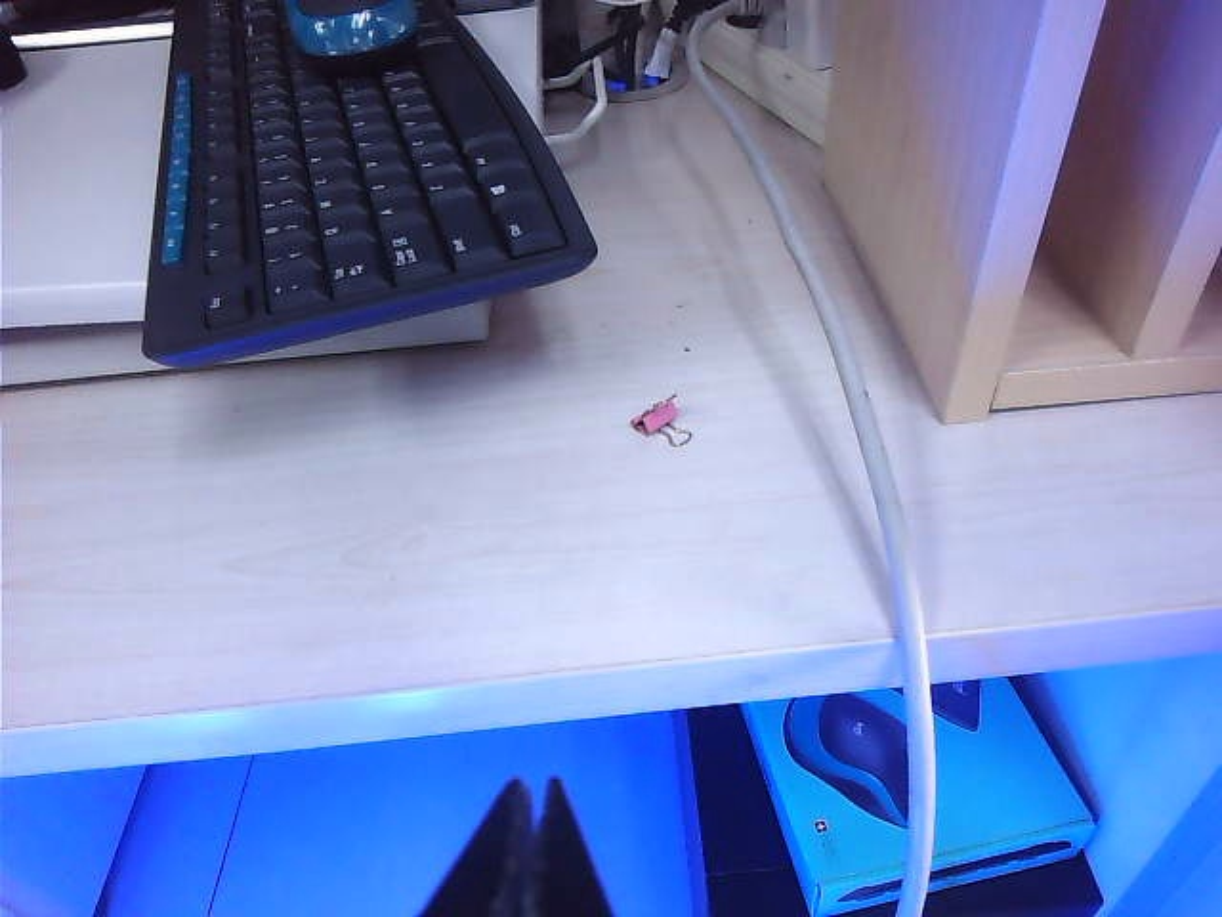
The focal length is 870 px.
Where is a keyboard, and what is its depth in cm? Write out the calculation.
Pixel: (333, 201)
Edge pixels: (159, 183), (566, 183)
Span in pixels = 566 - 159 = 407 px
True span ~ 15.9 cm
Depth = focal length * true span / span in pixels = 870 * 15.9 / 407 = 34.0 cm
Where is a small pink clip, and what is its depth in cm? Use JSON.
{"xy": [659, 419], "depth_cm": 32.9}
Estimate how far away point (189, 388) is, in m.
0.364
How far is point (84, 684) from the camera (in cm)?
25.8
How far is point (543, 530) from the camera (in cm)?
29.2
